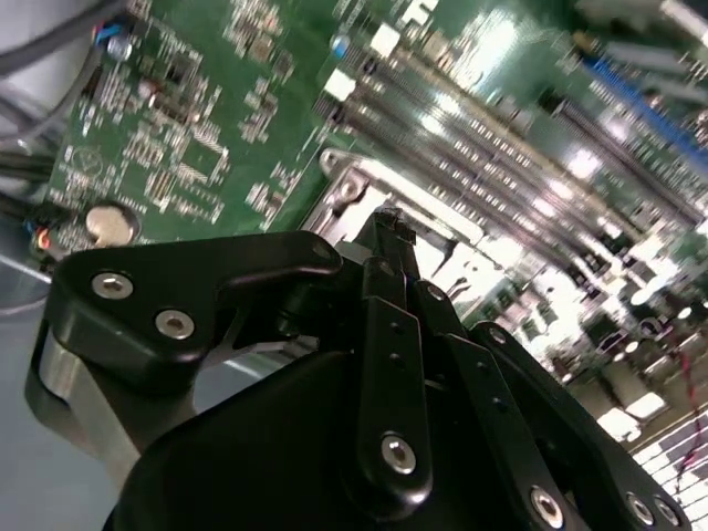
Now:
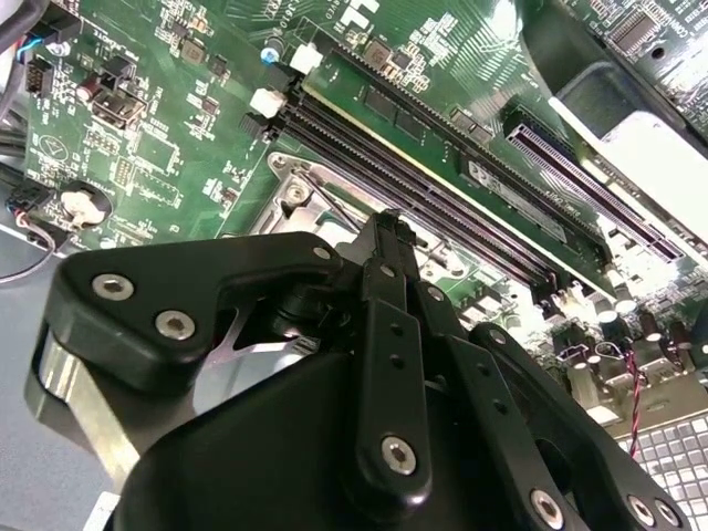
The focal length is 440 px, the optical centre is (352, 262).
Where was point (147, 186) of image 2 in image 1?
[185, 199]
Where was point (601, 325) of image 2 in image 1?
[632, 311]
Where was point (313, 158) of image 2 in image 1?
[366, 153]
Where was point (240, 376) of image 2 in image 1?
hidden
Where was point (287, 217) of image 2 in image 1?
[337, 217]
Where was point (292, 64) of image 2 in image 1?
[373, 43]
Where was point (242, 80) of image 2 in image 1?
[304, 77]
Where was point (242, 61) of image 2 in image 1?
[307, 58]
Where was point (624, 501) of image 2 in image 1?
on the gripper
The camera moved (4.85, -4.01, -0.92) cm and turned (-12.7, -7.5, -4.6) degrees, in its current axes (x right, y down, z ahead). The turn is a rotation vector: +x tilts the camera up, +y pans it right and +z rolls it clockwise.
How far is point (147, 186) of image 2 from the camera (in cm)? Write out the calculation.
Same point in image 1: (185, 199)
Lens distortion: small
Corrected for the turn = (185, 199) rotated by (12.7, 7.5, 4.6) degrees = (250, 88)
Parallax in x = 250 - 147 = 103 px
Pixels from centre = 250 - 352 = -102 px
Depth = (focal length · move right - pixels from centre · move ahead) / parallax = (440 · 4.85 - (-102) · (-0.92)) / 103 = (2134 - 93.84) / 103 = 2040.16 / 103 = 19.8 cm
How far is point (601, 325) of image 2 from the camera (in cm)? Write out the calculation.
Same point in image 1: (632, 311)
Lens distortion: small
Corrected for the turn = (632, 311) rotated by (12.7, 7.5, 4.6) degrees = (717, 240)
Parallax in x = 717 - 601 = 116 px
Pixels from centre = 717 - 352 = 365 px
Depth = (focal length · move right - pixels from centre · move ahead) / parallax = (440 · 4.85 - 365 · (-0.92)) / 116 = (2134 - (-335.8)) / 116 = 2469.8 / 116 = 21.3 cm
